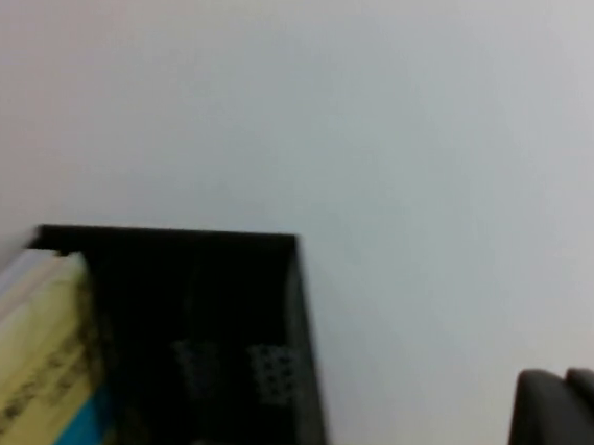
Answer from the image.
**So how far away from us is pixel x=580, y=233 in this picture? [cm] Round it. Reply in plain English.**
The z-distance from the camera to pixel x=580, y=233 is 51 centimeters.

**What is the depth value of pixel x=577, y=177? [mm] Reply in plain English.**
The camera sees pixel x=577, y=177 at a depth of 483 millimeters.

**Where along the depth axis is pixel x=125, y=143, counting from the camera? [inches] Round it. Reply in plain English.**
Pixel x=125, y=143 appears at a camera distance of 21 inches.

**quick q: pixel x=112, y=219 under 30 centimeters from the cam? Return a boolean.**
false

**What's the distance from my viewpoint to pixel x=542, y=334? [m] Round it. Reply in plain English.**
The depth of pixel x=542, y=334 is 0.57 meters.

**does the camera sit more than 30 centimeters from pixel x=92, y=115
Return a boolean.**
true

